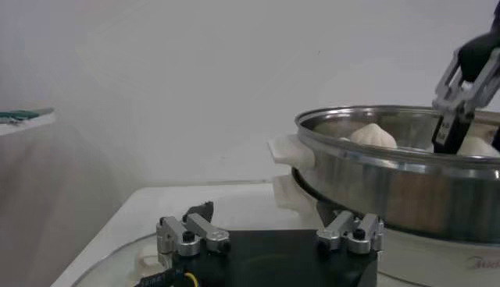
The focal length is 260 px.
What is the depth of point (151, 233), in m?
0.473
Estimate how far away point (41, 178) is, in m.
0.656
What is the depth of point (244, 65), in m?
0.597
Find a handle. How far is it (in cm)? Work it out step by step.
Pixel: (291, 153)
Opposite edges: (273, 157), (310, 149)
Span in pixels = √((310 - 273)² + (157 - 149)²) = 38 px
True span ≈ 4.3 cm
Depth = focal length × true span / span in pixels = 260 × 4.3 / 38 = 29.4 cm
